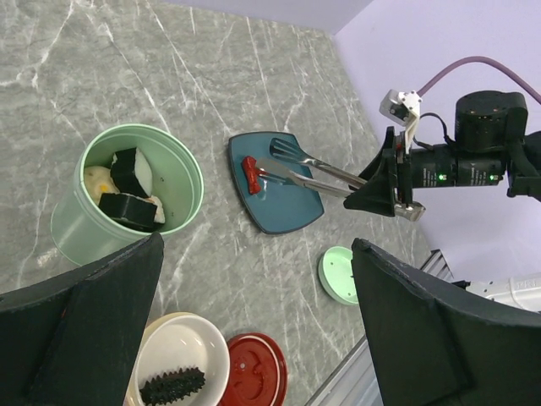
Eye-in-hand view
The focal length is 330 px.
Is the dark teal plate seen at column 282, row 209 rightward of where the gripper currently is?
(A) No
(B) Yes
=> B
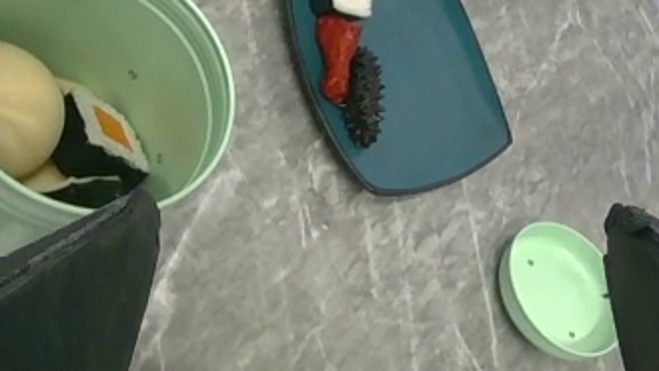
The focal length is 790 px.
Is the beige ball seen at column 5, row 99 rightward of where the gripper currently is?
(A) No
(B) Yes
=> A
